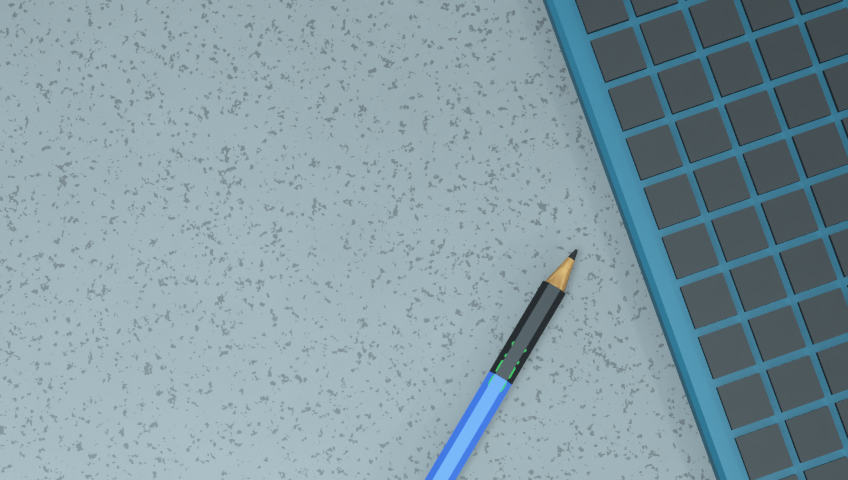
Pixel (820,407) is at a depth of 73.0cm.
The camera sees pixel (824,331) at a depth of 73.0cm.
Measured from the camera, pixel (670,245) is 73.4cm away.
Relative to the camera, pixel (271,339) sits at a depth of 74.7cm.
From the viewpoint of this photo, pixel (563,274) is 74.2cm away.
